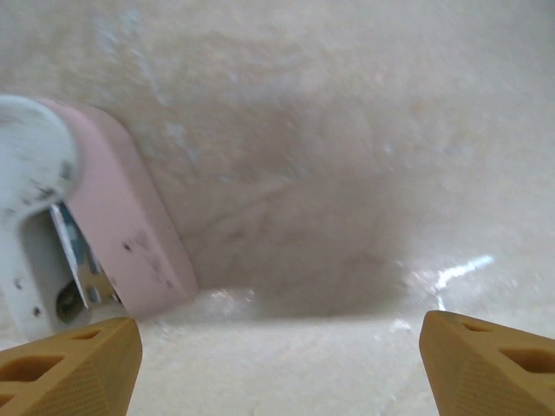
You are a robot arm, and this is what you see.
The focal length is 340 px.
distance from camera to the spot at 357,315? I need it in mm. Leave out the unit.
114
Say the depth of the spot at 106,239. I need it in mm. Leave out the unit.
94
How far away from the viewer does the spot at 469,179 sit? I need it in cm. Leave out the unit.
10.6
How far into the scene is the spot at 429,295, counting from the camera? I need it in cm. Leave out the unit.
11.4
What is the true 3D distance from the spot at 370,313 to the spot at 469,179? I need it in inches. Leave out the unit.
2.1
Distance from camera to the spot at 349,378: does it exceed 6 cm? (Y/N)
Y
